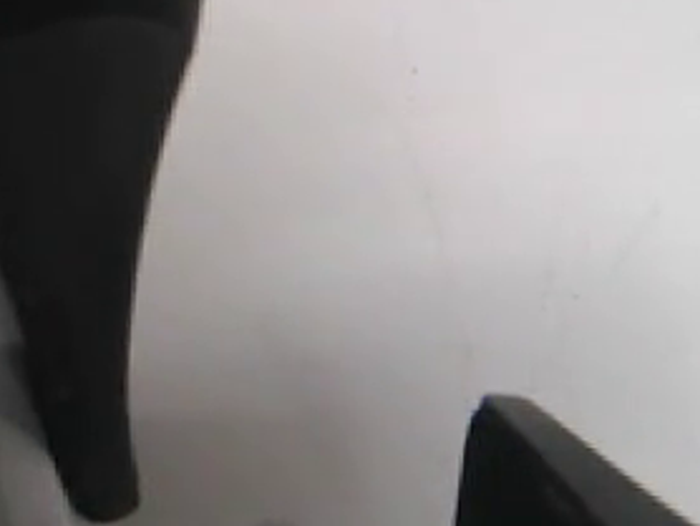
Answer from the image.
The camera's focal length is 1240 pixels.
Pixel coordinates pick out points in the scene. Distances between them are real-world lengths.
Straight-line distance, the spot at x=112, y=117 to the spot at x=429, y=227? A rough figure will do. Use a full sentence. The Euclidean distance from the spot at x=112, y=117 to the spot at x=429, y=227 measures 8cm.
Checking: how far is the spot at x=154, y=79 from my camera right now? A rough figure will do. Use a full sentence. From the lens, the spot at x=154, y=79 is about 10cm away.
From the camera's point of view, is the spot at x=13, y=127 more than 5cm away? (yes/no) yes
